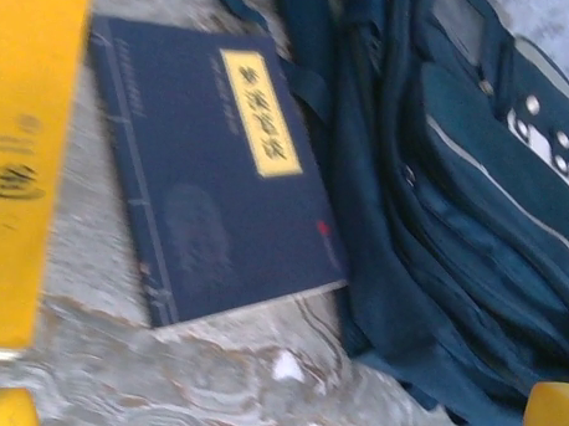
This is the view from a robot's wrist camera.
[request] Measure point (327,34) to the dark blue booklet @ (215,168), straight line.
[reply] Around 170 millimeters, point to point.
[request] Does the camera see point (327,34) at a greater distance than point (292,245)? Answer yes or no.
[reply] yes
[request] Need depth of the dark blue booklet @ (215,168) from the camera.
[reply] Roughly 289 millimeters from the viewpoint.
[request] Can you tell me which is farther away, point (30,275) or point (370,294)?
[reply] It would be point (370,294).
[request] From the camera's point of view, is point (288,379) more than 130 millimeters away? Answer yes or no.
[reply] yes
